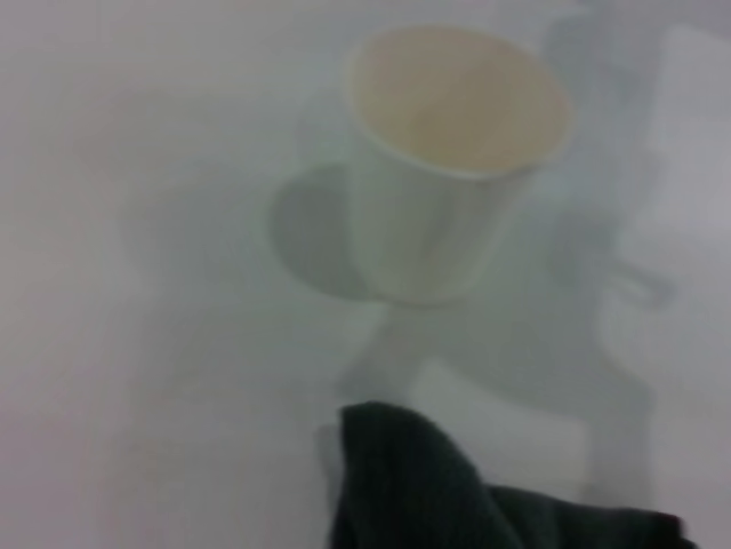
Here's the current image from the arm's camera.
Q: I'd like to know which is nearer the camera: the spot at pixel column 672, row 459 or the spot at pixel column 104, row 146. Return JSON.
A: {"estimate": "spot at pixel column 672, row 459"}
Q: The spot at pixel column 695, row 337 from the spot at pixel column 457, row 240, distance (inches)? Return JSON.
A: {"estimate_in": 4.6}
Q: the camera and the spot at pixel column 695, row 337 less than 7.6 inches apart? Return JSON.
A: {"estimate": false}
Q: Checking: how far is the spot at pixel column 664, row 435 from my camera right now (inches)? Return JSON.
A: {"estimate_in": 9.6}
Q: need distance the spot at pixel column 104, row 146 to the spot at pixel column 664, row 435
Use inches. Return JSON.
A: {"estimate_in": 9.5}
